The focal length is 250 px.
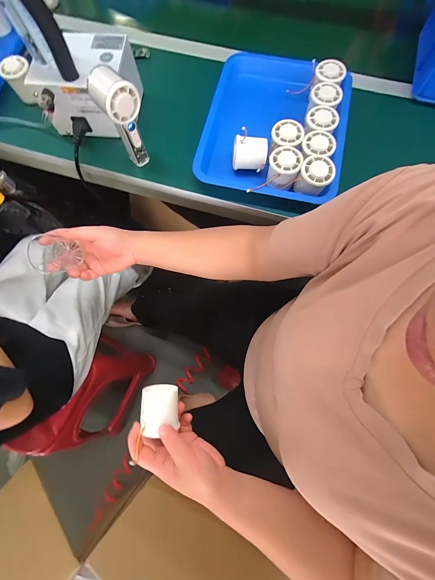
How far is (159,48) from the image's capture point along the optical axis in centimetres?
58.7

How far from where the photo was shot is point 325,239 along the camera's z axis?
0.297 m

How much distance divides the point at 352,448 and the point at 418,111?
0.684 m

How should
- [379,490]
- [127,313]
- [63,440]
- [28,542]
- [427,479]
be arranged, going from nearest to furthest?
[427,479] < [379,490] < [28,542] < [63,440] < [127,313]

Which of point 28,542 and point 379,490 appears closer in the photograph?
point 379,490

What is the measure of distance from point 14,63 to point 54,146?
0.151m

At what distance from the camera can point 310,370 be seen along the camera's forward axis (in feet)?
0.938

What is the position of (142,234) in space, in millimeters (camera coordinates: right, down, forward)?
(-134, -99, 447)

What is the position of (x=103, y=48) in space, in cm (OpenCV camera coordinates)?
(-20.1, -42.4, 44.2)

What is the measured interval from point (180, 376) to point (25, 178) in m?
0.833

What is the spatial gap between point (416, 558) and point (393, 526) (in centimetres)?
1.9

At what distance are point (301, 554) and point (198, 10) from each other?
1.256 m

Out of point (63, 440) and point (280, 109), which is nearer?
point (280, 109)

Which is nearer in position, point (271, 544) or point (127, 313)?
point (271, 544)

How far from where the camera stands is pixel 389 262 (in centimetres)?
22.8

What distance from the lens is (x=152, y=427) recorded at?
0.337 meters

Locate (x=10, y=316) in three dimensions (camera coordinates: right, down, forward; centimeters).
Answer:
(-52.8, 6.8, 64.2)

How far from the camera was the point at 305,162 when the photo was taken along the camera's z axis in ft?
1.401

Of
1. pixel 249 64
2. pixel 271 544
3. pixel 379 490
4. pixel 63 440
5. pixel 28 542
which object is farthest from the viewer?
pixel 63 440

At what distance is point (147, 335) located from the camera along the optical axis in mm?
1180

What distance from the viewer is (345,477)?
0.225 metres

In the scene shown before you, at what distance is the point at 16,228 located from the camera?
2.298ft

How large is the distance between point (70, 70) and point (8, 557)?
2.538 feet
